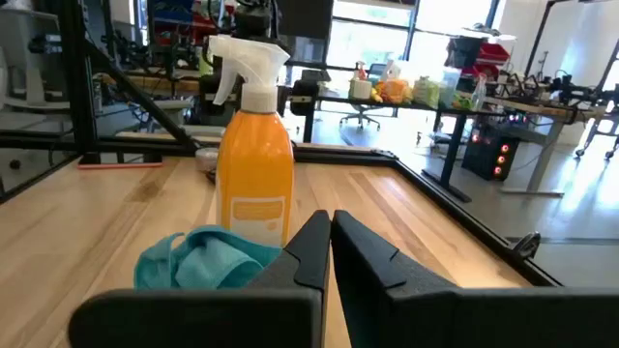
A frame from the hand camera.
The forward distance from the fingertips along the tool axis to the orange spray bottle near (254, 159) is 14.9 centimetres.
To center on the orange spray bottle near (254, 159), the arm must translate left.
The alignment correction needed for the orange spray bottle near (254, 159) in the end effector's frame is 5.4 centimetres left and 2.3 centimetres down.
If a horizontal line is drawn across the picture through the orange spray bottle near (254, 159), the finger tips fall below it.
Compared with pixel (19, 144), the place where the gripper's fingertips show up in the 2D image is lower.
